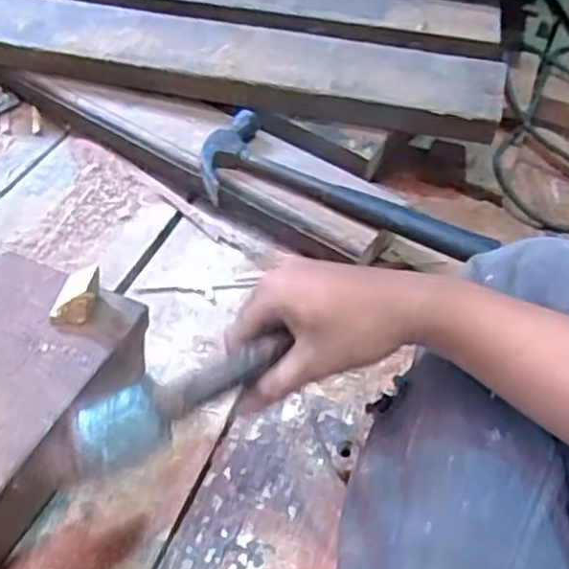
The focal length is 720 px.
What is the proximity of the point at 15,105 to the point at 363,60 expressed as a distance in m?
0.44

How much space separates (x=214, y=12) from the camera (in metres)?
0.88

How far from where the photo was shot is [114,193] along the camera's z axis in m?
0.82

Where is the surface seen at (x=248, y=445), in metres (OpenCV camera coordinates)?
(-0.030, 0.133, 0.605)

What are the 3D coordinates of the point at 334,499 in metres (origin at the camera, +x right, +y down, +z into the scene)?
(0.039, 0.168, 0.580)

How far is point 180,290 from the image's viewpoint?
0.72 meters

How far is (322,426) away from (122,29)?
54.2cm

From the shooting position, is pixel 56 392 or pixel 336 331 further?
pixel 56 392

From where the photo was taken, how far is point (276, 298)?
0.43 m

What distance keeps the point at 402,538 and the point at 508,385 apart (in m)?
0.10

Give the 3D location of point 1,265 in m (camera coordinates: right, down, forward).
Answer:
(-0.238, -0.016, 0.597)

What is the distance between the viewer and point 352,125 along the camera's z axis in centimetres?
83.2

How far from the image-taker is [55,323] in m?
0.56

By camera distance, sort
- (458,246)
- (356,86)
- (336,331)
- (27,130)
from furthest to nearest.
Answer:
1. (27,130)
2. (356,86)
3. (458,246)
4. (336,331)

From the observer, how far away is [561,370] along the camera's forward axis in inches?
14.56

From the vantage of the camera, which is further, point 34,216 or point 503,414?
point 34,216

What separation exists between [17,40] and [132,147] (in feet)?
0.66

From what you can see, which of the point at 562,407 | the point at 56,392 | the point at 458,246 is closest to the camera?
the point at 562,407

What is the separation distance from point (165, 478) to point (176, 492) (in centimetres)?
1.5

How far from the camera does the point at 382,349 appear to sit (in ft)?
1.35

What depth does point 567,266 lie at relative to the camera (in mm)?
456

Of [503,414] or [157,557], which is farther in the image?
[157,557]

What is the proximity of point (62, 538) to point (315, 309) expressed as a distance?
0.870ft
